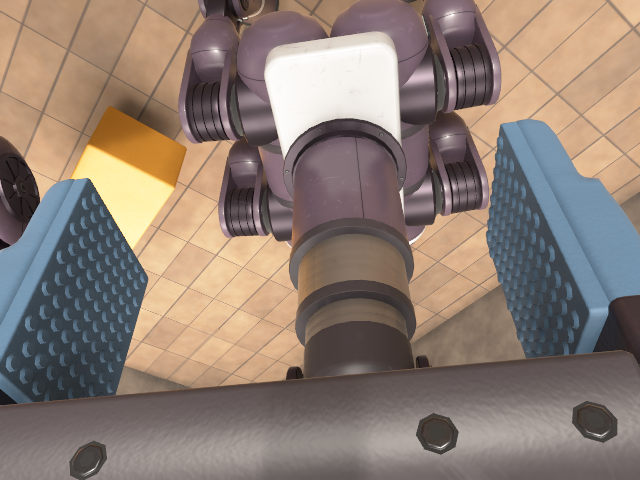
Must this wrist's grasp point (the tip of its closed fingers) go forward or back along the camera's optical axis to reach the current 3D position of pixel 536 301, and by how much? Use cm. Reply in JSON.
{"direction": "back", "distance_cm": 3.2}

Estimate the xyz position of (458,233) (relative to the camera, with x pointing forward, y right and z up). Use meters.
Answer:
(1.755, 0.473, 0.022)

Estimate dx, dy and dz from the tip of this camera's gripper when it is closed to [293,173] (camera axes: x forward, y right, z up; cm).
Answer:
(67.1, -3.6, 9.6)

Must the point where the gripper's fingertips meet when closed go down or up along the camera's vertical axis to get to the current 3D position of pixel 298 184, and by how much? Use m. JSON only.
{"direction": "up", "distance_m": 0.073}

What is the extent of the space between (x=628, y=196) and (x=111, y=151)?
1542 millimetres

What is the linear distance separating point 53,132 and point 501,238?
1.593 metres

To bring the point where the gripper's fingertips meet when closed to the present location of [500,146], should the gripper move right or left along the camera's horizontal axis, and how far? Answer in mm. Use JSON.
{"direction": "right", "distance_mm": 45}

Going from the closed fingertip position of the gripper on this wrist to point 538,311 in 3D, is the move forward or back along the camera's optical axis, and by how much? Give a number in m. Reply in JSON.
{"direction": "back", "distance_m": 0.030}

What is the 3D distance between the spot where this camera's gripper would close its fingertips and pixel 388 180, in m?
0.601

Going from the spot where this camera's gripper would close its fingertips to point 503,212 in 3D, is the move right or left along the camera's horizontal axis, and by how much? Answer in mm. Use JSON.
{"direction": "right", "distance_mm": 46}

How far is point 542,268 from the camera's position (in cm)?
9.4

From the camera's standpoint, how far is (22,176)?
0.411m

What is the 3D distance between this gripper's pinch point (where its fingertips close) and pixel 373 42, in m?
0.616

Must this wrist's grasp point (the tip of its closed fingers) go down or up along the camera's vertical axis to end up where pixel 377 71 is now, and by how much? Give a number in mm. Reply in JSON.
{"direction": "up", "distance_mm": 224}

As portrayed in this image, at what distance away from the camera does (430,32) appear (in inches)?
32.54

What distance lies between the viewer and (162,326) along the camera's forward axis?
2.113 m

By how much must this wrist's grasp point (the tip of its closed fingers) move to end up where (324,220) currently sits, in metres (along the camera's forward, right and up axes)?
(0.507, 0.010, 0.017)

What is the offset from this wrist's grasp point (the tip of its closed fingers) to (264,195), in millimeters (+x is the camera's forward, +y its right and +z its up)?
(844, -100, 77)

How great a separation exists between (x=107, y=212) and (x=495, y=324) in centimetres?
190.8

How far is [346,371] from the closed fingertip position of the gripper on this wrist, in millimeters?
399
